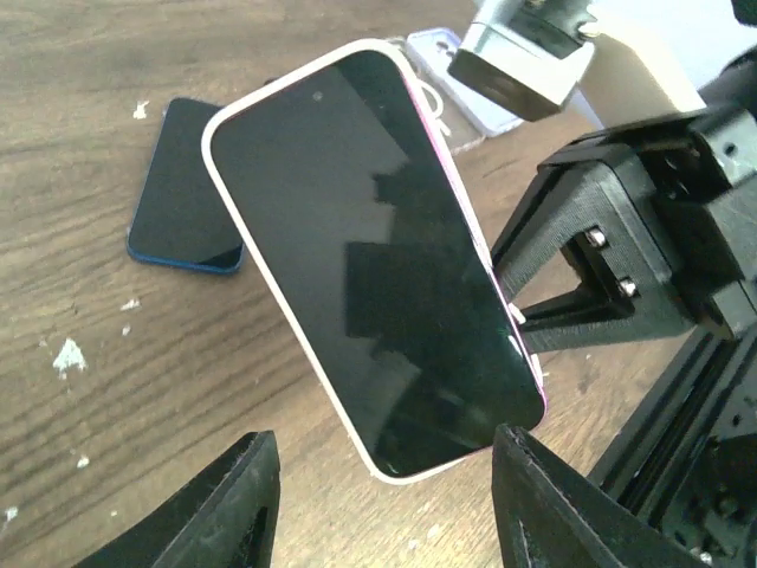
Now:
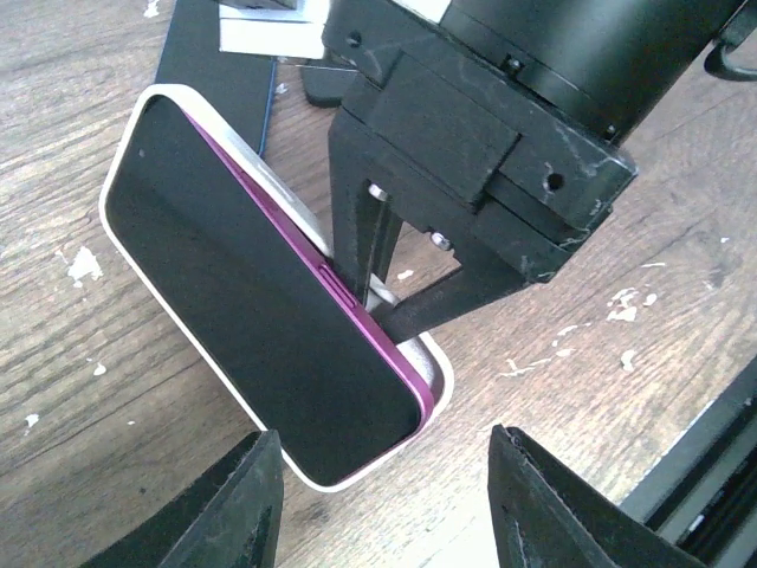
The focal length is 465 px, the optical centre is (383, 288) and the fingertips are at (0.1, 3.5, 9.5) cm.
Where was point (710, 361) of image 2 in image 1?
[578, 452]
